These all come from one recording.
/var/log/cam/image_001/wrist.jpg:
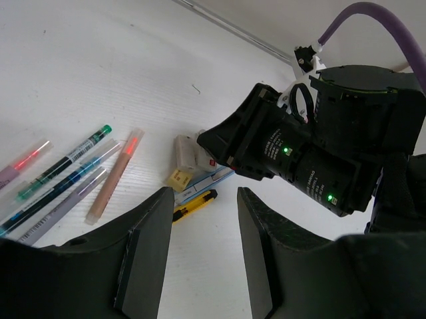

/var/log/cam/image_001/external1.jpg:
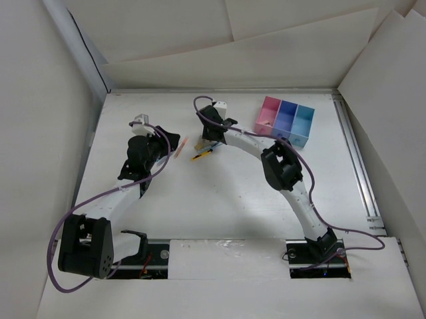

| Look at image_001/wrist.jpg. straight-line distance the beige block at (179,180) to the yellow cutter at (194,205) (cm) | 4.1 |
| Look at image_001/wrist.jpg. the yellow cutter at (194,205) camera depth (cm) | 33.2 |
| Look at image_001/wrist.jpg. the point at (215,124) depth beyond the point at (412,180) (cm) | 21.7 |
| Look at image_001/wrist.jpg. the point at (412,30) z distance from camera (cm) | 61.2 |
